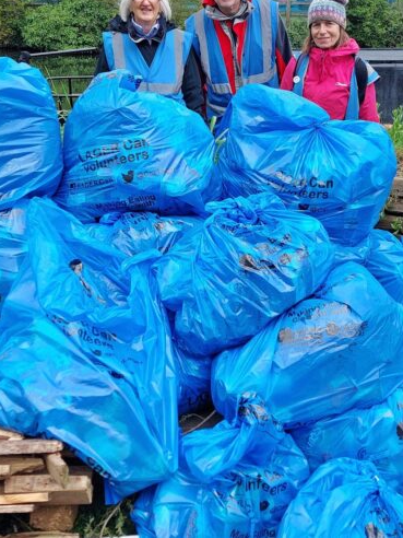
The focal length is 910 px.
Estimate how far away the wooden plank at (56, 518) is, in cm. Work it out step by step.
Edge pixels: (29, 517), (76, 518)
True span ≈ 14.5 cm
Span in pixels = √((76 − 29)² + (518 − 517)²) = 47 px
Depth = focal length × true span ÷ span in pixels = 910 × 14.5 ÷ 47 = 280.7 cm
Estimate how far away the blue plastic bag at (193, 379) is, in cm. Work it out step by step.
Edge pixels: (175, 345), (179, 414)
True span ≈ 25.3 cm
Span in pixels = √((179 − 175)² + (414 − 345)²) = 69 px
Depth = focal length × true span ÷ span in pixels = 910 × 25.3 ÷ 69 = 333.7 cm
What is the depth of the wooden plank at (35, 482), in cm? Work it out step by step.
Edge pixels: (3, 485), (67, 482)
True span ≈ 19.2 cm
Span in pixels = √((67 − 3)² + (485 − 482)²) = 64 px
Depth = focal length × true span ÷ span in pixels = 910 × 19.2 ÷ 64 = 273.0 cm
